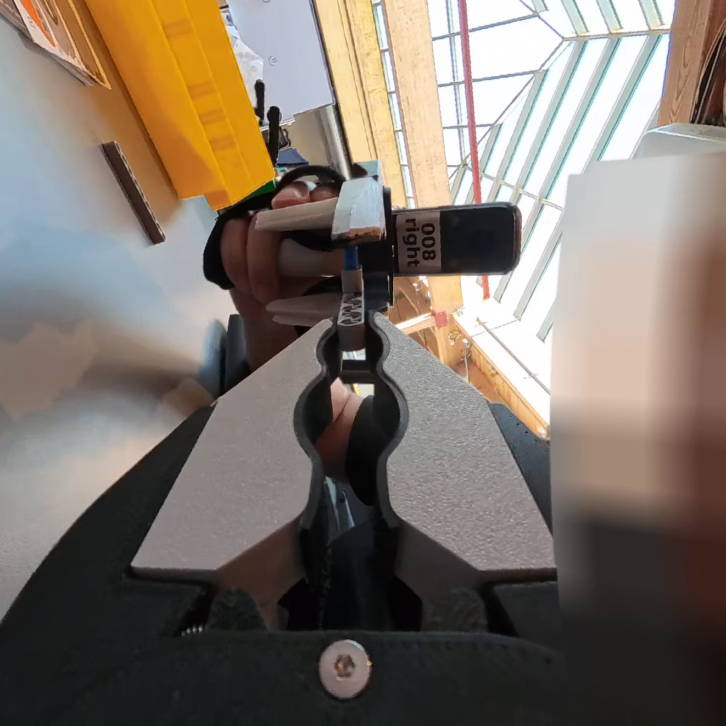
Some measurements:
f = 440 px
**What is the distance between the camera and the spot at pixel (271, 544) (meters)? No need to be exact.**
0.07 m

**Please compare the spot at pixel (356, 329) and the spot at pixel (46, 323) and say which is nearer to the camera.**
The spot at pixel (356, 329)

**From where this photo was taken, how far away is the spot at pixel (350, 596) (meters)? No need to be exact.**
0.32 m

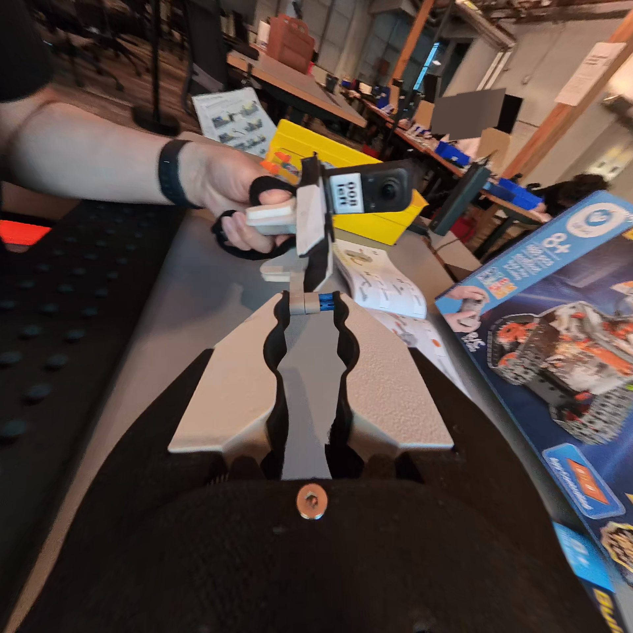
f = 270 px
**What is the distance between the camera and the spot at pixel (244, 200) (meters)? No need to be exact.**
0.25 m

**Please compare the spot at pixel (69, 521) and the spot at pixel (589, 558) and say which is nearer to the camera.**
The spot at pixel (69, 521)

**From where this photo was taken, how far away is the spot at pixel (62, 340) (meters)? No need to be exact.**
0.18 m

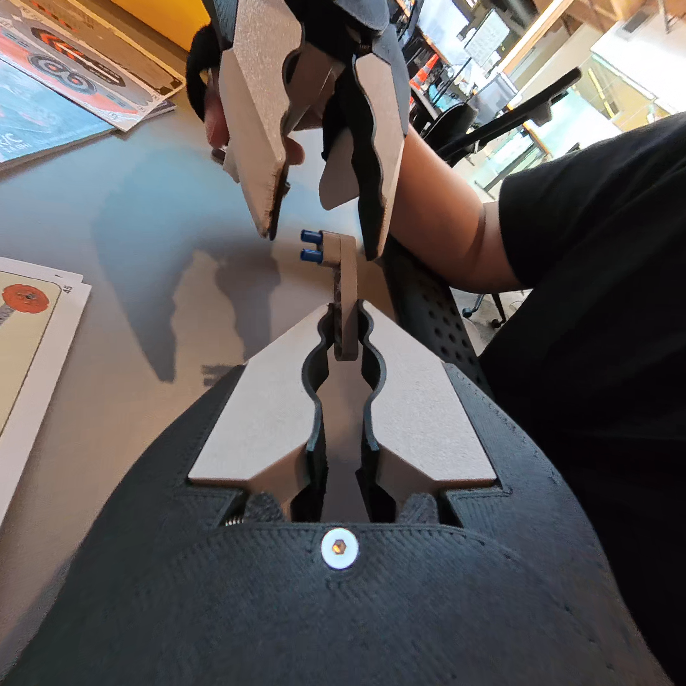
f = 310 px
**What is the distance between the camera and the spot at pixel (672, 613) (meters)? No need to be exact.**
0.18 m

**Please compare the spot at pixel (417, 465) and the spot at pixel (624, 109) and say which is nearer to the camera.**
The spot at pixel (417, 465)

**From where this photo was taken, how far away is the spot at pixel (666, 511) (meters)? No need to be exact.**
0.19 m

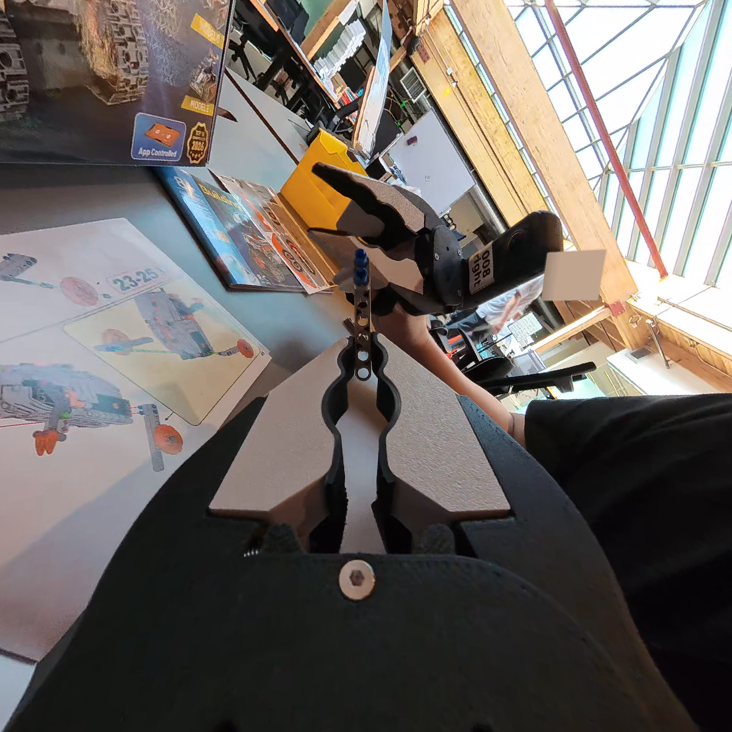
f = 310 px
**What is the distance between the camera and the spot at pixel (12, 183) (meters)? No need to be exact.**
0.15 m

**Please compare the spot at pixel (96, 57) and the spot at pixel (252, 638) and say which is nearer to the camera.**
The spot at pixel (252, 638)

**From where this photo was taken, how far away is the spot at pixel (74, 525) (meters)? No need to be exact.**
0.10 m

